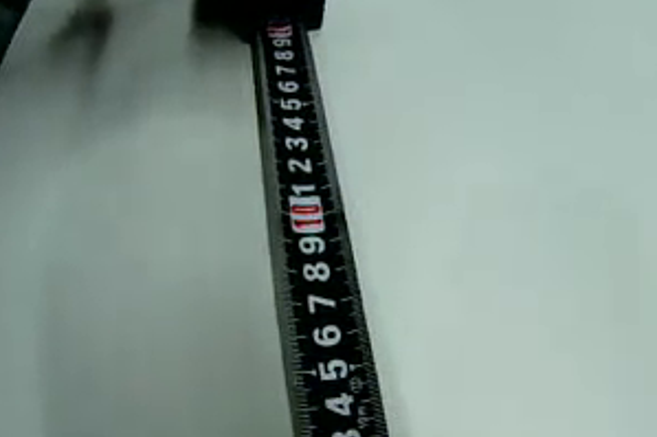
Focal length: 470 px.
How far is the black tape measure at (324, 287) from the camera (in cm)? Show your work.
Real size: about 2.1 cm
Opposite edges: (278, 296), (356, 282)
Size in pixels = sqrt((356 - 278)^2 + (296 - 282)^2) = 79 px
Depth = focal length * real size / size in pixels = 470 * 2.1 / 79 = 12.5 cm
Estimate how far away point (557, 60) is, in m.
0.177
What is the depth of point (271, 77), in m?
0.153
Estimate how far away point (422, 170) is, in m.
0.160
